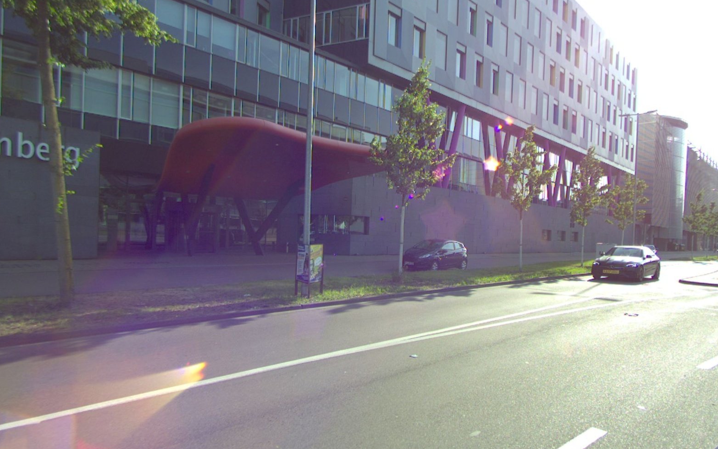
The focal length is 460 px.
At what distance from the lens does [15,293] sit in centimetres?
985

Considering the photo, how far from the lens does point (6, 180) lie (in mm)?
15720

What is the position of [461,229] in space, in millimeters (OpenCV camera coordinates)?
(8258, 375, 36859)

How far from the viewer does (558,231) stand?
5085 cm

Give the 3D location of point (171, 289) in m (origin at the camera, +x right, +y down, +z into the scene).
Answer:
(-4.48, 1.49, 10.71)

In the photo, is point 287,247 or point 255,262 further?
point 287,247

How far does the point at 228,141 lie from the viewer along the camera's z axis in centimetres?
1795

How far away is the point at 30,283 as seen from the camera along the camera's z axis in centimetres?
1122

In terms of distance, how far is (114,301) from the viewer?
28.1 ft

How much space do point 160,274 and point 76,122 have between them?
29.0 ft

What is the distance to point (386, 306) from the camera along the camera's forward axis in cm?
980

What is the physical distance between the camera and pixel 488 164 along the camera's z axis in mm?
42288

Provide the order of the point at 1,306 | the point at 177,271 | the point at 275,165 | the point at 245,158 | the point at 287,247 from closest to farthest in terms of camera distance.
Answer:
the point at 1,306, the point at 177,271, the point at 245,158, the point at 275,165, the point at 287,247

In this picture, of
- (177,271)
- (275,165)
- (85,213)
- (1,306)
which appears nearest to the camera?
(1,306)

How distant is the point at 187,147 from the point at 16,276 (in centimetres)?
789

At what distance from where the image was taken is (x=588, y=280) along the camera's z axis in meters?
17.8

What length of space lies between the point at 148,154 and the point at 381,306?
619 inches

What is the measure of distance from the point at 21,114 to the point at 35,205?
3529 mm

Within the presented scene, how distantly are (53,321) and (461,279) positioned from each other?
12.2 meters

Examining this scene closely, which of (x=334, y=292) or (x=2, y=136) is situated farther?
(x=2, y=136)

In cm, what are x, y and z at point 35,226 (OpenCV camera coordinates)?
(-1188, 8, 1637)

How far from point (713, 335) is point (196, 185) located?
64.2ft

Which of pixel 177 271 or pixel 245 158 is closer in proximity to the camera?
pixel 177 271
